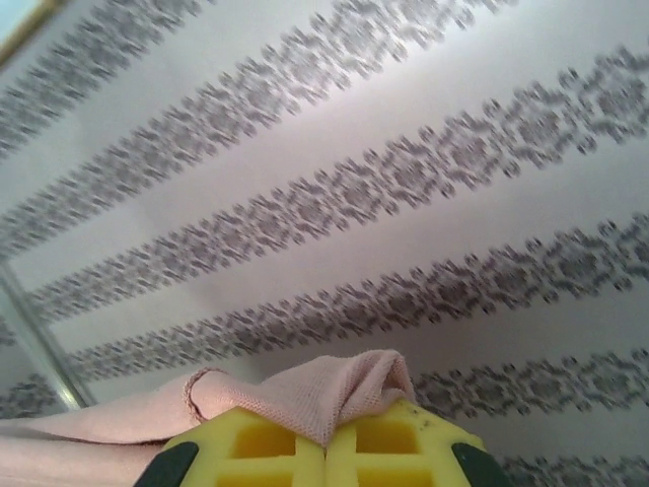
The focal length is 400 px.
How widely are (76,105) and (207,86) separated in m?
0.21

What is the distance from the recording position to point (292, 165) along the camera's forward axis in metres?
0.44

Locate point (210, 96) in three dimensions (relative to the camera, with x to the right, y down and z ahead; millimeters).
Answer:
(-128, -169, 444)

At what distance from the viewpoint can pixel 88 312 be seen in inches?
26.88

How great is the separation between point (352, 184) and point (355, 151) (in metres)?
0.03

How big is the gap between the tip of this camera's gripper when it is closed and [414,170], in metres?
0.33

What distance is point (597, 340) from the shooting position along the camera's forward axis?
1.278 feet

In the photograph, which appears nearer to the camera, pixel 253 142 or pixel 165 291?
pixel 253 142

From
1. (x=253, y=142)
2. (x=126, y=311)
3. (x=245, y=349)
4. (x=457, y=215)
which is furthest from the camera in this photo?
(x=126, y=311)

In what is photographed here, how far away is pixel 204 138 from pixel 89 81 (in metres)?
0.18

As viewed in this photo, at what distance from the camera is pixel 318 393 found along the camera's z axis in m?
0.08

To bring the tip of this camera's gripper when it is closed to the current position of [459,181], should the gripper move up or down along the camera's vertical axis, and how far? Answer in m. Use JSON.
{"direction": "up", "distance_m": 0.099}

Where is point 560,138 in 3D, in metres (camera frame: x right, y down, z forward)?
(0.201, -0.093, 0.338)

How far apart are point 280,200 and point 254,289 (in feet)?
0.44

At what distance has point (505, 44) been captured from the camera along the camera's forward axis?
1.075ft

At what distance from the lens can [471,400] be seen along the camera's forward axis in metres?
0.47

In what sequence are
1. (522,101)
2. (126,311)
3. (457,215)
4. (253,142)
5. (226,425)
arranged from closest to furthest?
(226,425) → (522,101) → (457,215) → (253,142) → (126,311)

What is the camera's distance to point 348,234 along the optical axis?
0.45 meters

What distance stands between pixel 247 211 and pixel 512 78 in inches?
12.18

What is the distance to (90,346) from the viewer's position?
719 millimetres

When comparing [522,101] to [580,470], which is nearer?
[522,101]

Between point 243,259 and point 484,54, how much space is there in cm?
34.8

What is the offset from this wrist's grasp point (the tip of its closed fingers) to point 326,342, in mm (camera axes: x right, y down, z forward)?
(1, 87, 424)

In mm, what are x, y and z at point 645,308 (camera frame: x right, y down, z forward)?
(295, 56, 363)

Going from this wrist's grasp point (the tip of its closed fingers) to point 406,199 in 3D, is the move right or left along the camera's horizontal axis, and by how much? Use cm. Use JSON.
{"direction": "right", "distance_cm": 8.2}

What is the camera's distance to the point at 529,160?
13.90 inches

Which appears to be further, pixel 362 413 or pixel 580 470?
pixel 580 470
